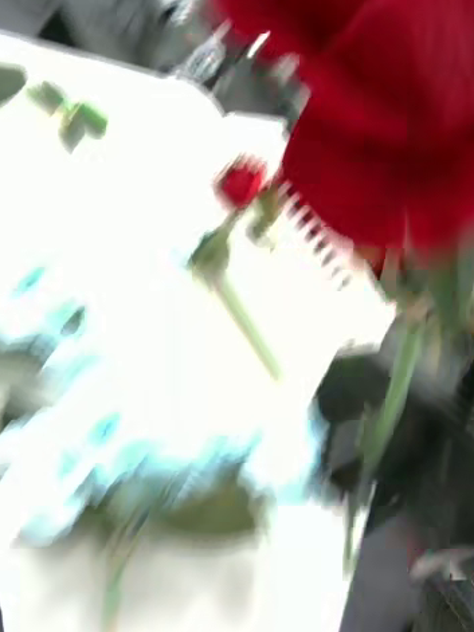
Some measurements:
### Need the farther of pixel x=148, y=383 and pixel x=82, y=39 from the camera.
pixel x=82, y=39

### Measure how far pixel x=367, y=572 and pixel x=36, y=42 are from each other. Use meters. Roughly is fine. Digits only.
2.7

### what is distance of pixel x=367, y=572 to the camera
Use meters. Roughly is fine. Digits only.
2.3

